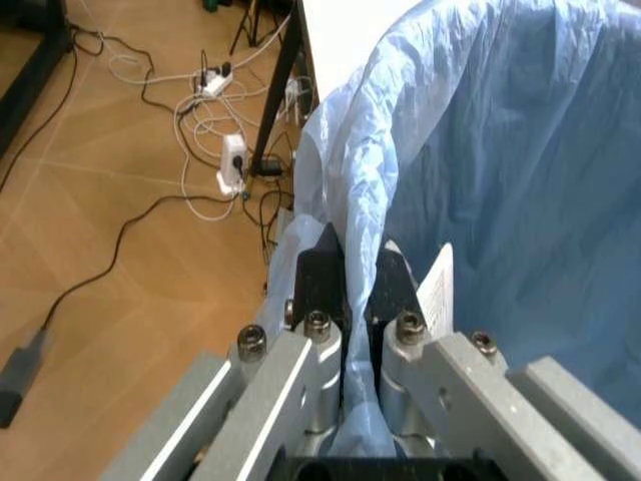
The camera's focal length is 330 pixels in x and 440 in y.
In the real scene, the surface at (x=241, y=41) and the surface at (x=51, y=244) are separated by 1300 mm, point to point.
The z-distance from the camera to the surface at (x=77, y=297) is 859 mm.
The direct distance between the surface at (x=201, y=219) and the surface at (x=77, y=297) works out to 394 mm.
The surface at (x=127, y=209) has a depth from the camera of 1047 mm.
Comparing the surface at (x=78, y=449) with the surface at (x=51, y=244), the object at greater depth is the surface at (x=51, y=244).
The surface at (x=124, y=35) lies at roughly 1537 mm from the camera.
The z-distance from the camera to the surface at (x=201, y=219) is 1118 mm.
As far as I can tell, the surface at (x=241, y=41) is 1829 mm from the camera.
